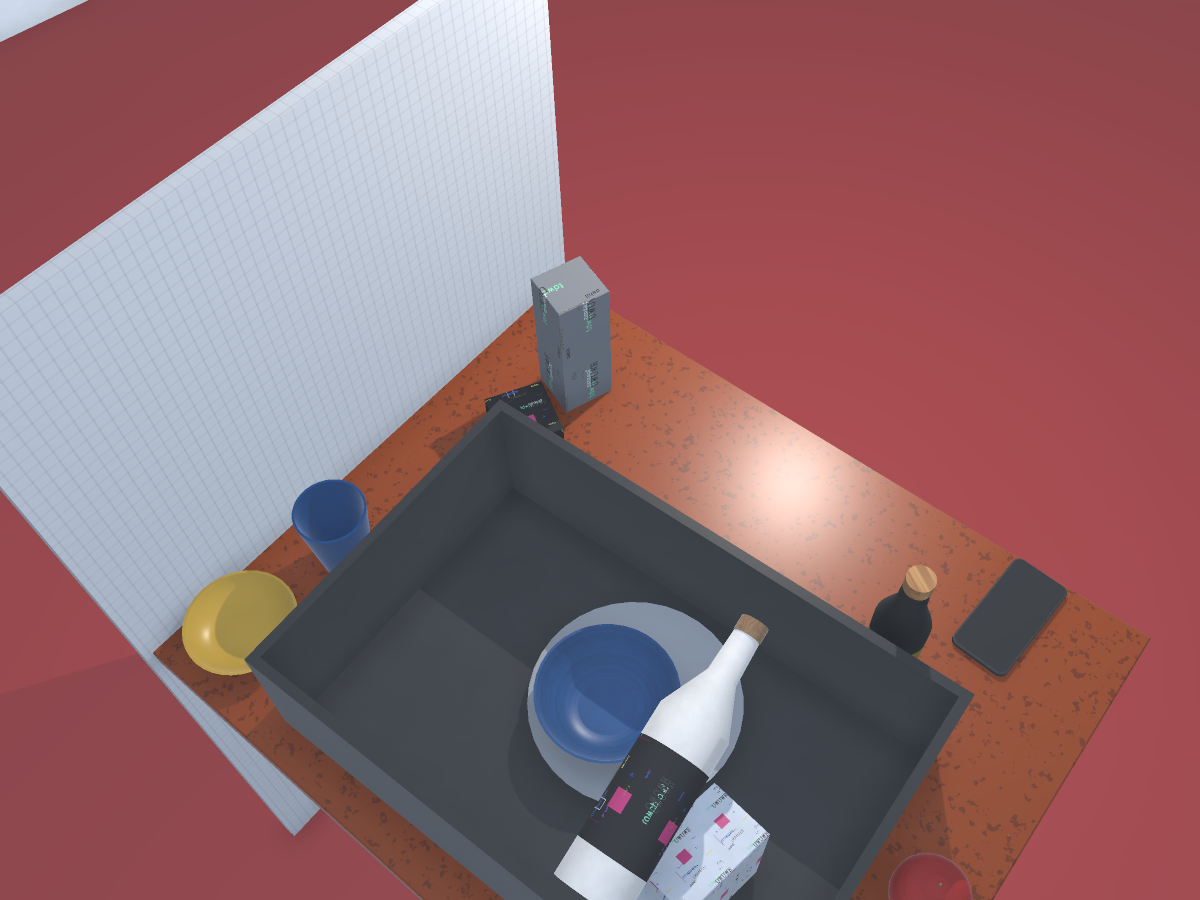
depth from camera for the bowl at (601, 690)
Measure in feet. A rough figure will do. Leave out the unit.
4
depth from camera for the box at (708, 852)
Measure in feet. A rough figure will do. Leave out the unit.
4
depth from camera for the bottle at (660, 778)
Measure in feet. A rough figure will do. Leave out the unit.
4
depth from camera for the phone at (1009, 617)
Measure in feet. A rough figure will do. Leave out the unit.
4
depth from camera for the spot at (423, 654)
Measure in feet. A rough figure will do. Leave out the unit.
4
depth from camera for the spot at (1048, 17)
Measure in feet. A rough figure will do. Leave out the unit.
10
